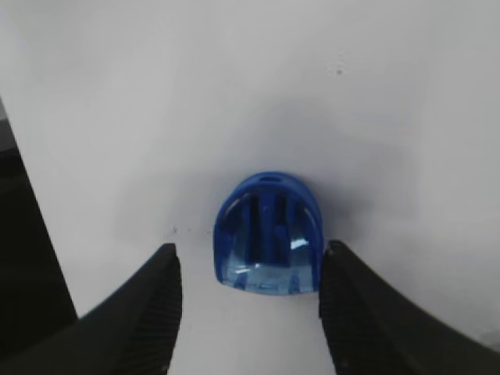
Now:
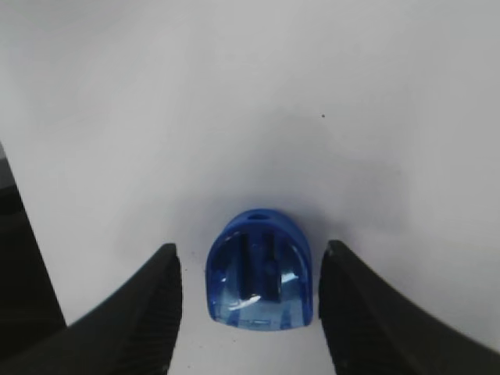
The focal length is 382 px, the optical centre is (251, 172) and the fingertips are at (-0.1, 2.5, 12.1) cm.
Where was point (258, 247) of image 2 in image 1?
[269, 209]
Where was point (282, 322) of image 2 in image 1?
[290, 287]
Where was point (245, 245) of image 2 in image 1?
[256, 207]
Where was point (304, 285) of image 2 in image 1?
[315, 251]
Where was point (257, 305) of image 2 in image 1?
[265, 269]
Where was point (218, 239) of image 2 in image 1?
[227, 201]
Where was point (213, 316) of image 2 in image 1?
[220, 278]
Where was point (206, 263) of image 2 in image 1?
[214, 227]
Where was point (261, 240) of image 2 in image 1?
[273, 202]
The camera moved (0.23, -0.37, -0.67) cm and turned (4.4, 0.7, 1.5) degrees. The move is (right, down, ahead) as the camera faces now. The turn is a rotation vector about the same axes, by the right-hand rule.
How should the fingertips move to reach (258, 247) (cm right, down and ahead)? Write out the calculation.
In image 1: (269, 209)
Lens distortion: small
Corrected for the turn = (269, 209) rotated by (-4.4, -0.7, -1.5) degrees = (266, 238)
Disparity in y = 238 - 247 = -9 px, too small to triangulate
Depth by eye ≈ 12.9 cm
Right of the camera = (x - centre x) · depth / focal length = (258 - 251) · 12.9 / 382 = 0.2 cm
Down from the camera = (y - centre y) · depth / focal length = (247 - 172) · 12.9 / 382 = 2.5 cm
Offset = (right, down, depth) - fingertips = (0.2, 2.5, 12.9) - (-0.1, 2.5, 12.1) = (0.3, 0.0, 0.8) cm
Would closing now pinch that exact spot? maybe
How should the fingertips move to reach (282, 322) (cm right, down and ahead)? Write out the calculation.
In image 1: (290, 287)
Lens distortion: small
Corrected for the turn = (290, 287) rotated by (-4.4, -0.7, -1.5) degrees = (290, 319)
Disparity in x = 290 - 282 = 8 px, too small to triangulate
Depth by eye ≈ 13.2 cm
Right of the camera = (x - centre x) · depth / focal length = (282 - 251) · 13.2 / 382 = 1.1 cm
Down from the camera = (y - centre y) · depth / focal length = (322 - 172) · 13.2 / 382 = 5.2 cm
Offset = (right, down, depth) - fingertips = (1.1, 5.2, 13.2) - (-0.1, 2.5, 12.1) = (1.2, 2.7, 1.1) cm
Would closing now pinch that exact spot? no
